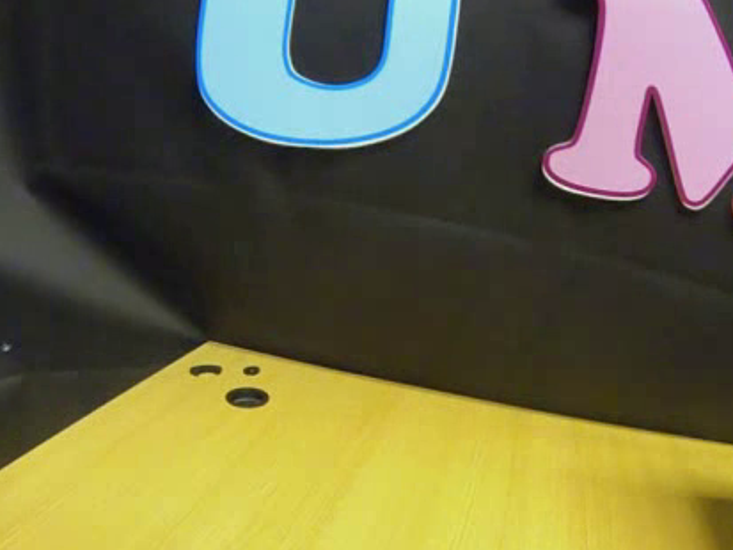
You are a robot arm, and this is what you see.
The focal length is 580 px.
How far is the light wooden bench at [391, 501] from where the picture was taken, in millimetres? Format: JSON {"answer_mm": 484}
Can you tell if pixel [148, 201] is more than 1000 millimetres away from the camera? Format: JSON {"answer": false}
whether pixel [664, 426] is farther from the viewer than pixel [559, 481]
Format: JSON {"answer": true}
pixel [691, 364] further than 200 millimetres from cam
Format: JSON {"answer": true}
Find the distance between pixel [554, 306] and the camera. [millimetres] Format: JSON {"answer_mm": 616}
